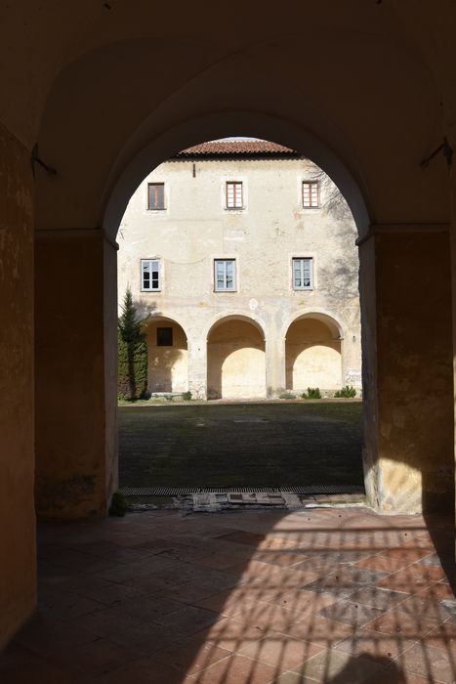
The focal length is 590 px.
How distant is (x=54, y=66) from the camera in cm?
404

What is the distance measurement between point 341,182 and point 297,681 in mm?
5756

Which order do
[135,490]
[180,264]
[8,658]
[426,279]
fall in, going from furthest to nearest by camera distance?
[180,264]
[135,490]
[426,279]
[8,658]

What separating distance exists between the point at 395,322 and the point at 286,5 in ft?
10.9

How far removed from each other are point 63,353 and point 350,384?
20.5 meters

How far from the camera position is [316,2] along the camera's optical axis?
496 centimetres

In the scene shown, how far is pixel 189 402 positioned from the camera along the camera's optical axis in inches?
976

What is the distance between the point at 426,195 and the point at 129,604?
16.7 feet

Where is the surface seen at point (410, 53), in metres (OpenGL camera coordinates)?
(1.71, 2.71, -5.54)

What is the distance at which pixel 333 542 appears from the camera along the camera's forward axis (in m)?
5.39

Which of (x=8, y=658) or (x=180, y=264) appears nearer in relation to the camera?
(x=8, y=658)

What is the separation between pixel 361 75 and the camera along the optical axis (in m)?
5.86

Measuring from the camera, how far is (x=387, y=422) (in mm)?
6441

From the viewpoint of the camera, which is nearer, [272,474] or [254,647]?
[254,647]

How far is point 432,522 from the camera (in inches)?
238

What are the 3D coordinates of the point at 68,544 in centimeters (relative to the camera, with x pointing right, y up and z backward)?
(-147, -188, -547)

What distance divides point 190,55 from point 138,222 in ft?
66.9

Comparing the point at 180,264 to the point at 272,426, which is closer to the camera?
the point at 272,426

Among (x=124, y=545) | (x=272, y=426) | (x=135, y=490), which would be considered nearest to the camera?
(x=124, y=545)

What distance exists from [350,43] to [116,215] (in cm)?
326

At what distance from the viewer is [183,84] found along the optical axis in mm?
5902

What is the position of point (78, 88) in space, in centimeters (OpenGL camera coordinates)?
(-147, 250, -582)

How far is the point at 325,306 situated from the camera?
25.5 m
